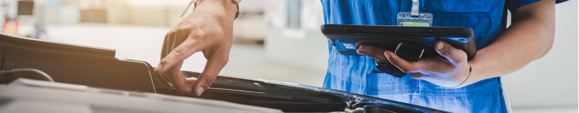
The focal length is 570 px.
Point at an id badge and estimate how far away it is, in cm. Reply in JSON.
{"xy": [414, 19], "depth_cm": 111.0}
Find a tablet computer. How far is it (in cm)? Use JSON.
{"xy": [398, 37], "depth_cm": 87.8}
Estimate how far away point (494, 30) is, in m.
1.148
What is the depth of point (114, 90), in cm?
81.7
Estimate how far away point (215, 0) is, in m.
0.901
